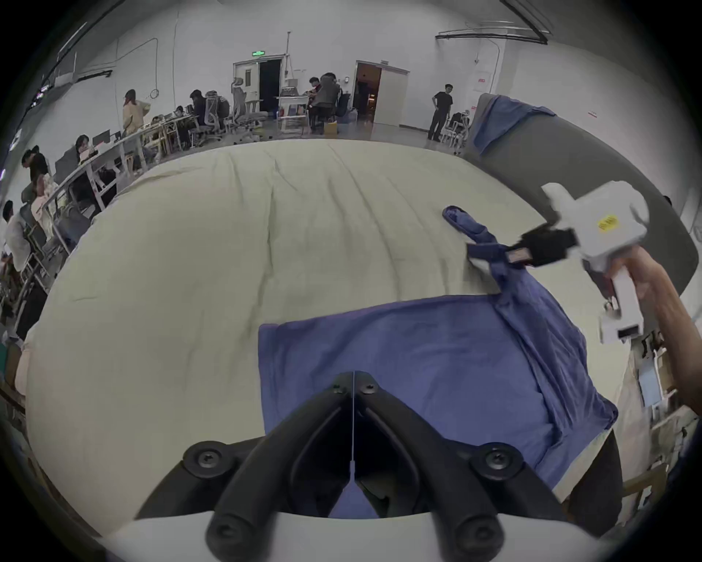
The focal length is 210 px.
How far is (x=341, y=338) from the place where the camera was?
0.767ft

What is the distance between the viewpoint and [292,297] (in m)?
0.268

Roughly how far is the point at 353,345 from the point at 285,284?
127 millimetres

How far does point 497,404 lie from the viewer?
18.9 centimetres

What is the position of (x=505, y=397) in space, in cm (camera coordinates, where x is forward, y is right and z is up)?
(19.4, 20.0, -15.0)

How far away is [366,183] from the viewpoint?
1.746 feet

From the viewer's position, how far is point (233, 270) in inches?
11.28

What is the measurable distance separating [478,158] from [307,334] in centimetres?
137.9

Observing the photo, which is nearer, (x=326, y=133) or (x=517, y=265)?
(x=517, y=265)

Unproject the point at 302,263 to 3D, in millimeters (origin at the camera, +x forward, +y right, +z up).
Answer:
(310, -74, 28)

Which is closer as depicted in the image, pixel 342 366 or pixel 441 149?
pixel 342 366

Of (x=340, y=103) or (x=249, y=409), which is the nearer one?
(x=249, y=409)

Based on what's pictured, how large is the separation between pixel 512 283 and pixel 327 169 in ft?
1.870

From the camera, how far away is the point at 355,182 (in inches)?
20.71

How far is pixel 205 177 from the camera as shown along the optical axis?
0.519 metres

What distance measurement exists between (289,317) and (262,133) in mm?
4136

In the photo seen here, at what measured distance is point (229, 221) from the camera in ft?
1.198

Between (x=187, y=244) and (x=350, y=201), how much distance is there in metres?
0.356

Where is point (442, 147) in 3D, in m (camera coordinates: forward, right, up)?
(4.321, 2.366, 3.464)

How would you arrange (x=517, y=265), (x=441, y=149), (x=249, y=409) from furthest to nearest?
(x=441, y=149), (x=517, y=265), (x=249, y=409)

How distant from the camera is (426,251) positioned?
362 millimetres

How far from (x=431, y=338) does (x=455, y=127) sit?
266.97 inches

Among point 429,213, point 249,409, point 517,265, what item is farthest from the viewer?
point 429,213
